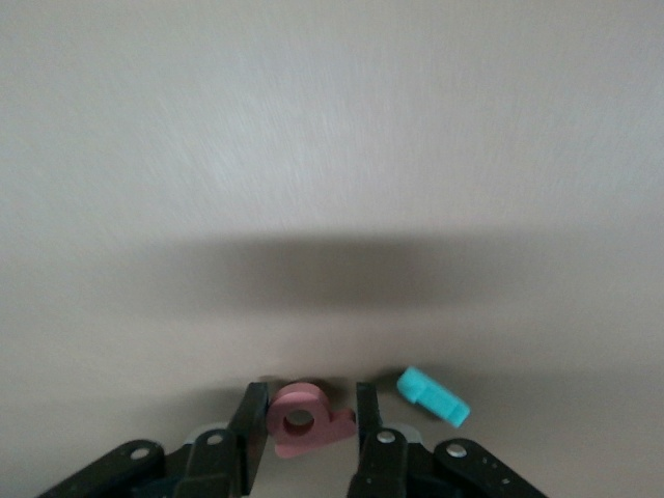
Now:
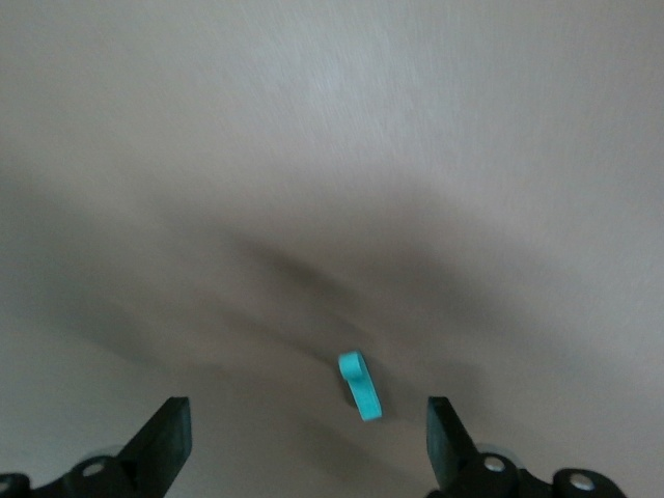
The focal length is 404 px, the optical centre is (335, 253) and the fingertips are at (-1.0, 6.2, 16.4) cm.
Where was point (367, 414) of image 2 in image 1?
[457, 420]
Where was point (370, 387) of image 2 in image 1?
[445, 393]
